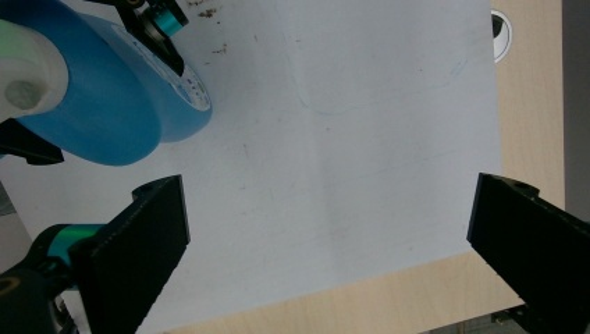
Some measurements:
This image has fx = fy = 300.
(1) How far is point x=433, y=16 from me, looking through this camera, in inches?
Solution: The camera is separated from point x=433, y=16 by 11.4 inches.
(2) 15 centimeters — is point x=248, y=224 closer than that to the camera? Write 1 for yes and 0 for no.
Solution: 0
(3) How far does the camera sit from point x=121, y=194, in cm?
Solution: The distance between the lens and point x=121, y=194 is 30.6 centimeters.
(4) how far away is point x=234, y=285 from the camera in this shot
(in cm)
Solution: In this image, the depth of point x=234, y=285 is roughly 34.0 centimeters.
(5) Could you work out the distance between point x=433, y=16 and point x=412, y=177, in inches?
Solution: A straight line from point x=433, y=16 to point x=412, y=177 would be 6.3 inches long.
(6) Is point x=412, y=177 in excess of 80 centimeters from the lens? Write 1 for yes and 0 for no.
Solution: 0
